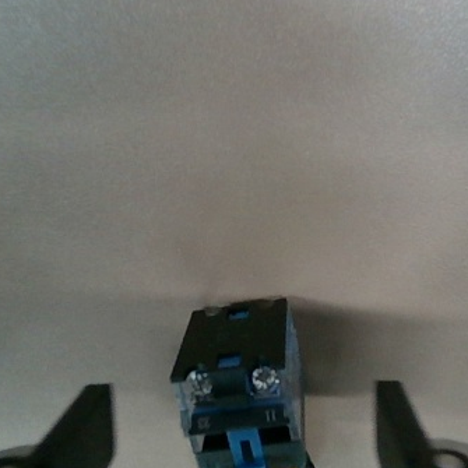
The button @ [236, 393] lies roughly 3 centimetres from the fingertips.
